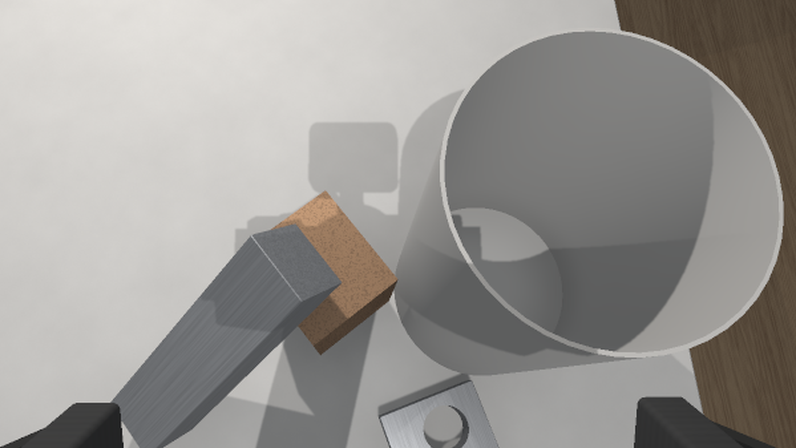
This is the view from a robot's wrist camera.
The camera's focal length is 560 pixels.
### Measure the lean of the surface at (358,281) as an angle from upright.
About 90 degrees.

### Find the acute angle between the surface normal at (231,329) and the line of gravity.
About 40 degrees.

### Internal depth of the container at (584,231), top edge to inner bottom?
About 223 millimeters.

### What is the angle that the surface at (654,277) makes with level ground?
About 90 degrees.

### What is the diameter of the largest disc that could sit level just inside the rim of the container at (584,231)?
About 129 millimeters.

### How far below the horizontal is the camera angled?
About 72 degrees.

